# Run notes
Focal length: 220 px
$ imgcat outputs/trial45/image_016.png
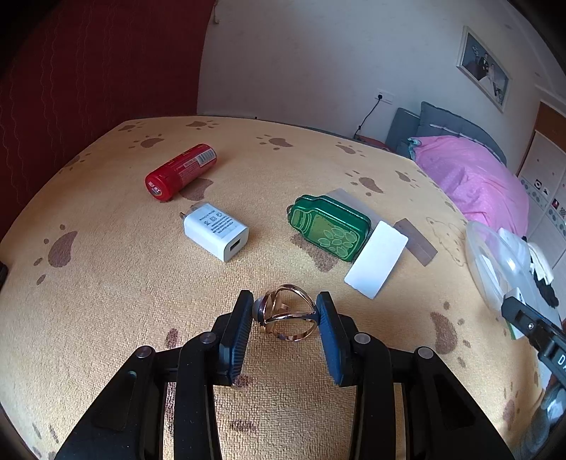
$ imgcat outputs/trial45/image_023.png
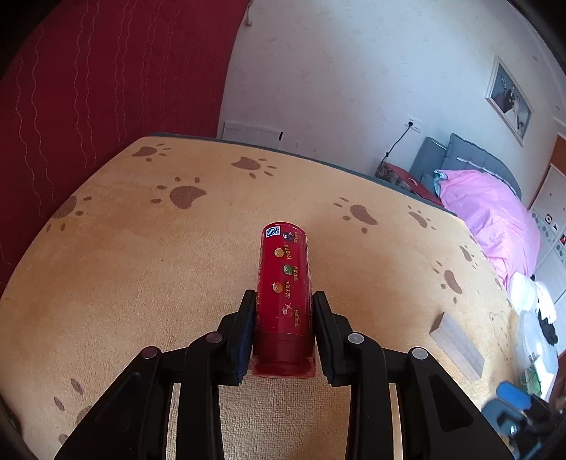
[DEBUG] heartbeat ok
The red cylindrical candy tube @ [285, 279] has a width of 28 millimetres.
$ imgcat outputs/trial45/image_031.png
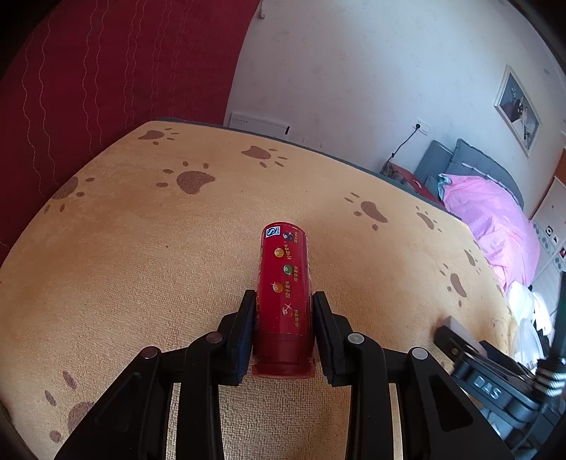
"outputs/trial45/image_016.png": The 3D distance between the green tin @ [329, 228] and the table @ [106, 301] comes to 178 millimetres.
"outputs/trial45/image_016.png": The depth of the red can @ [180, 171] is 192 millimetres.
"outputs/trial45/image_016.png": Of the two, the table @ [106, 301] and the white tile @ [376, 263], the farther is the white tile.
